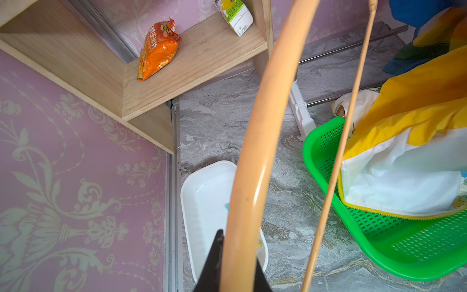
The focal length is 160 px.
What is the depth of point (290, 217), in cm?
39.1
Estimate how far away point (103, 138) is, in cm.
38.6
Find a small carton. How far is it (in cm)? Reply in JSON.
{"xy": [236, 13], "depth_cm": 33.5}
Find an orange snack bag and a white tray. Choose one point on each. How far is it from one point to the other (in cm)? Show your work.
Orange snack bag: at (163, 39), depth ≈ 37.0 cm
White tray: at (206, 187), depth ≈ 47.1 cm
Difference across the image ≈ 35.1 cm
Depth difference = 47.1 - 37.0 = 10.1 cm
Straight-line distance = sqrt(difference across the image^2 + depth difference^2) = sqrt(35.1^2 + 10.1^2) = 36.5 cm
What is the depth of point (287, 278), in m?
0.346
